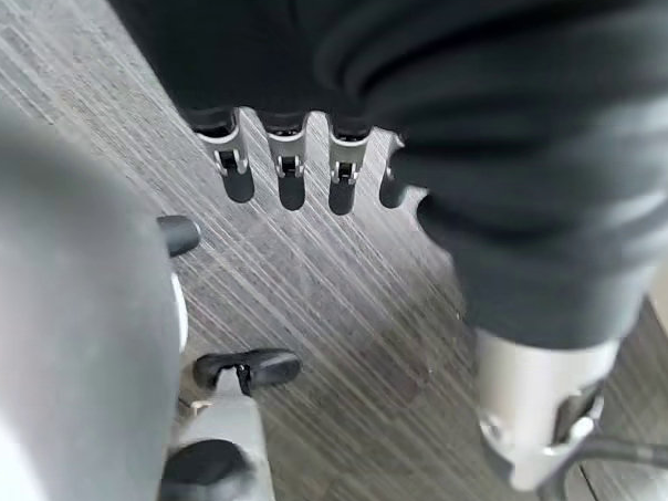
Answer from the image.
the spot at (28, 436) observed depth (centimetres):
9.2
the spot at (19, 131) vs the spot at (178, 121) nearer camera:
spot at (19, 131)
real distance the spot at (178, 121) to the spot at (19, 131) (centimetres):
39.9
